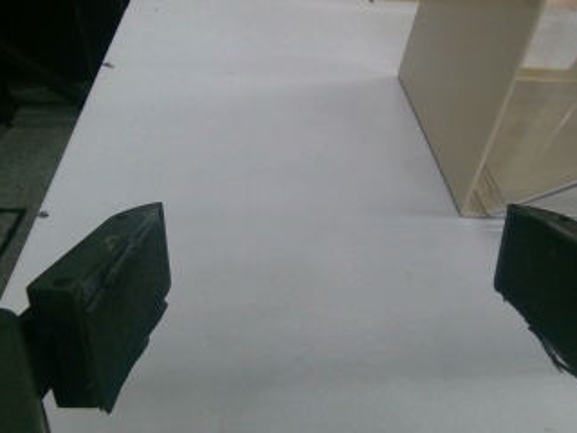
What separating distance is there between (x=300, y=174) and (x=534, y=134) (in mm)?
145

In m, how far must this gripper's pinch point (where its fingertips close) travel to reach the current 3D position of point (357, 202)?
0.08

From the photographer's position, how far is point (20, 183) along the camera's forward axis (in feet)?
3.53

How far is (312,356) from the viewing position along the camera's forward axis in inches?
5.29

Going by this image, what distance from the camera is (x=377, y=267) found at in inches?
6.43

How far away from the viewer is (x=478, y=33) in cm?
17.7

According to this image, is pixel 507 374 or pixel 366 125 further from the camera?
pixel 366 125

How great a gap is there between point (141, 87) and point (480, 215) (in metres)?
0.21

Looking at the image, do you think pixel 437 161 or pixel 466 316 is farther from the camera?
pixel 437 161

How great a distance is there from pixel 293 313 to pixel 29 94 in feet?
4.67

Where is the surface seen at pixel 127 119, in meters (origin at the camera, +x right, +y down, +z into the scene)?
(-0.090, -0.054, 0.217)

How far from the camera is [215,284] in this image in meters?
0.15

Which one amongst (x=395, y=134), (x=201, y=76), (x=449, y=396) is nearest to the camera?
(x=449, y=396)

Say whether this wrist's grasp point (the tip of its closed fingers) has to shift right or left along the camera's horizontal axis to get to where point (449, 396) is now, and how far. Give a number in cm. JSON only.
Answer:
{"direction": "right", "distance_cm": 4.3}

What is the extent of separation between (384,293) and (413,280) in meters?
0.01

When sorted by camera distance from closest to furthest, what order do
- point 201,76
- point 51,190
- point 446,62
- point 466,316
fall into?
1. point 466,316
2. point 51,190
3. point 446,62
4. point 201,76

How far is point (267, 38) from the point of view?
304mm

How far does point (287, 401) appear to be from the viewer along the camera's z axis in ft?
0.41

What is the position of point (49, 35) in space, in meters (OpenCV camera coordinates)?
(-0.689, -0.524, 1.119)

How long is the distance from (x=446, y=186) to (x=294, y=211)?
0.08m

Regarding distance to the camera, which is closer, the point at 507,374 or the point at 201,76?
the point at 507,374

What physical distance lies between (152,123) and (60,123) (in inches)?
50.10

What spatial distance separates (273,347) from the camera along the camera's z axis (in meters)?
0.14

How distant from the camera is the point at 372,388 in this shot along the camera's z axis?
129mm

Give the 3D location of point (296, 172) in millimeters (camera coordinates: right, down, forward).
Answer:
(4, -23, 200)

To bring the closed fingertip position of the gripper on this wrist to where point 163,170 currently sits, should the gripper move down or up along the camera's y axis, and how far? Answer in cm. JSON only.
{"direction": "up", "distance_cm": 2.9}

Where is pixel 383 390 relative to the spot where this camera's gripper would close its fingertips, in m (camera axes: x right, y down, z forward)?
(0.020, 0.051, 0.016)
